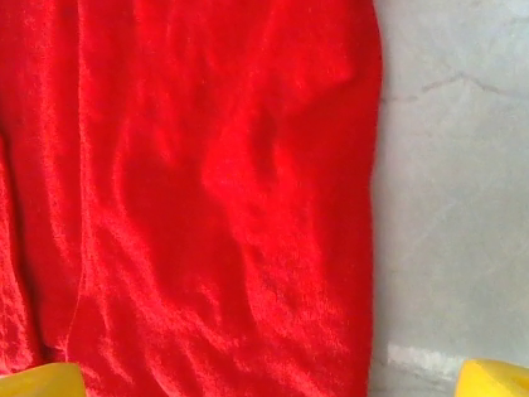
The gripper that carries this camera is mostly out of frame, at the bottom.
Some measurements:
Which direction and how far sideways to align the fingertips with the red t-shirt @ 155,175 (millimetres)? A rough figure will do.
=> Left 38 mm
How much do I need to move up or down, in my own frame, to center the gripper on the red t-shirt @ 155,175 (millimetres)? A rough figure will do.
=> Up 6 mm
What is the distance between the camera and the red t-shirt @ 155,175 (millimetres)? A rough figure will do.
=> 167 mm
